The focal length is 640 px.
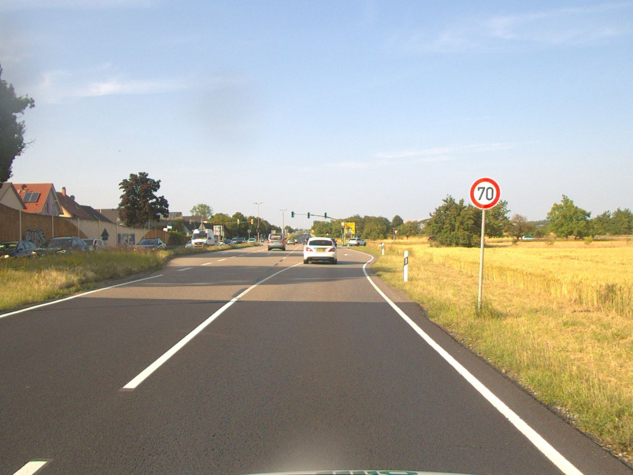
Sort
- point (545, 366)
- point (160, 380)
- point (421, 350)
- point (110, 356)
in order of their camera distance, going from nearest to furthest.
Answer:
point (160, 380) → point (545, 366) → point (110, 356) → point (421, 350)

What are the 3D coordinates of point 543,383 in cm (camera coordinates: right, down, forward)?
(243, 148, 678)

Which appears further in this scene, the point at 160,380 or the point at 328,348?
the point at 328,348

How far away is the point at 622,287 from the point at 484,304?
3105 millimetres

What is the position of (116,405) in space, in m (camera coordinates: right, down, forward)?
(-1.78, 1.43, 5.75)

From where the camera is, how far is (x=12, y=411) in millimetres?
5559

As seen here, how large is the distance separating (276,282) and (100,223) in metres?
49.0

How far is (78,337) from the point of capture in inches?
374

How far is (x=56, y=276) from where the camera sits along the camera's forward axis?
1644 cm

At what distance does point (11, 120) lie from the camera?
4106 centimetres

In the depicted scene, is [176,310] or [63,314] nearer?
[63,314]

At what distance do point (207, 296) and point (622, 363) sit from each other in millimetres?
10662

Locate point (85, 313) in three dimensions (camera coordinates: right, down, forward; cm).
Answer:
(-445, 139, 1243)

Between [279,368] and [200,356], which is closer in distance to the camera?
[279,368]

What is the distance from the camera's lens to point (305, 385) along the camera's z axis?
21.9ft

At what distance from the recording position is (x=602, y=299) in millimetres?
14755

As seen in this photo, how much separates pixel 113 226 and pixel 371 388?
222ft

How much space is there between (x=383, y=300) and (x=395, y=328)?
465 centimetres

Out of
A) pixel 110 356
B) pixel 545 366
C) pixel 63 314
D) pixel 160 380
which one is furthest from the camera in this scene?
pixel 63 314

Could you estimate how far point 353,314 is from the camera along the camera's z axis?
1257cm

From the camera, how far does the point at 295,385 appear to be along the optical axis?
6.69 metres

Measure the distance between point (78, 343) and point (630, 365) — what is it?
7.21m

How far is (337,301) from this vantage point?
49.8 ft
